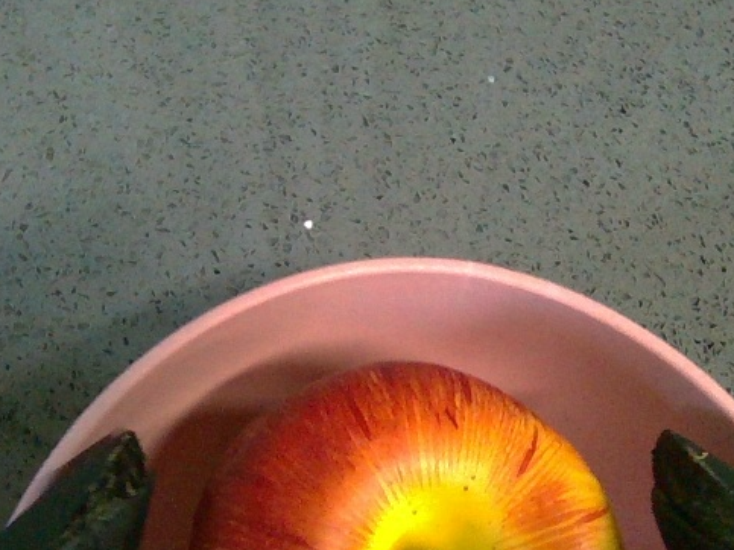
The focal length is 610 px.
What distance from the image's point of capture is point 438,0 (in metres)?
0.234

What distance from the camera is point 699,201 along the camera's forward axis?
0.201 metres

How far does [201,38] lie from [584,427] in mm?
177

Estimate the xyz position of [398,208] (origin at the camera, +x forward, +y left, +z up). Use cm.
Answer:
(18.7, -0.9, 2.0)

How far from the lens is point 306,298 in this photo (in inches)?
4.29

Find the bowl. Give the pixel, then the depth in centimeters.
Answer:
[456, 312], 11.7 centimeters

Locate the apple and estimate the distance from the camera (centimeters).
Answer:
(408, 526), 8.4 centimeters

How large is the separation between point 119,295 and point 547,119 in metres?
0.149

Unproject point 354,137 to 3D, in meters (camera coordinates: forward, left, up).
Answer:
(0.199, 0.004, 0.044)

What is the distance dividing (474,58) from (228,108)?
0.292 ft

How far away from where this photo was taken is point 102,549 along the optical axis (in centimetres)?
7.8

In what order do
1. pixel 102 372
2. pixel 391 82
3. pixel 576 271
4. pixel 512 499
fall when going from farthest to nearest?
1. pixel 391 82
2. pixel 576 271
3. pixel 102 372
4. pixel 512 499

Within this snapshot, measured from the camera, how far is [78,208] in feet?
0.578

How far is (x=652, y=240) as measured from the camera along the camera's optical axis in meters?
0.192

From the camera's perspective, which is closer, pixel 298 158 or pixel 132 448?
pixel 132 448

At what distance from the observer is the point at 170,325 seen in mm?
162

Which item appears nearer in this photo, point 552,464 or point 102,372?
point 552,464

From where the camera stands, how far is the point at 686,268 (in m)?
0.189

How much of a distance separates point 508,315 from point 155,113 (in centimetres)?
13.8
